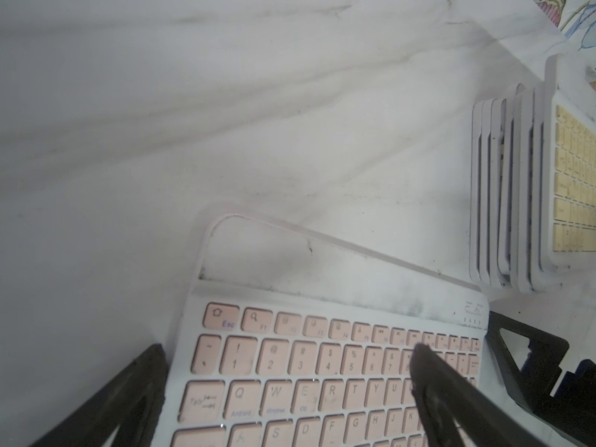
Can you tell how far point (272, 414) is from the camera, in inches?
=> 4.5
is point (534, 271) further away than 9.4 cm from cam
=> yes
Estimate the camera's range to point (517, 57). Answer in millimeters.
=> 268
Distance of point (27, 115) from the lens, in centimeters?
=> 7.6
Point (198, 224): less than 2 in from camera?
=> no
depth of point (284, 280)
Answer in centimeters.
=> 12.2
